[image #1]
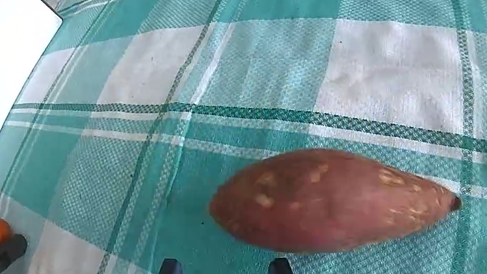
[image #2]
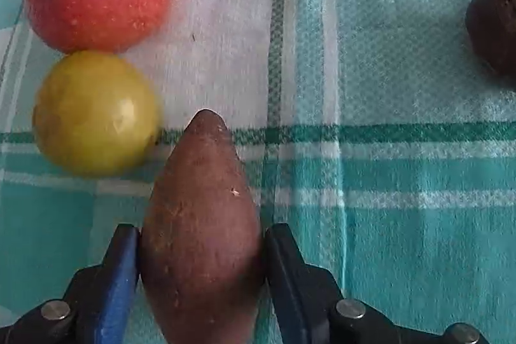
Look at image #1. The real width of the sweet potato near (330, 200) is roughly 1.4 inches.
